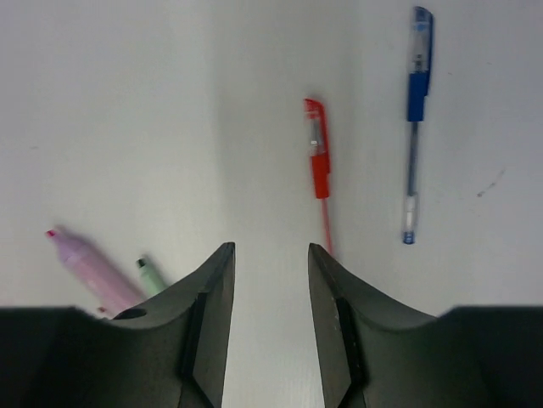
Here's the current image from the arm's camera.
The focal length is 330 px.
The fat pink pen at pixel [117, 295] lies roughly 17 cm from the fingertips.
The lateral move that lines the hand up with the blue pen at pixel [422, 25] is 9 cm to the right.
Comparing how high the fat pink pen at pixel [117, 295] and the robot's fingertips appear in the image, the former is lower.
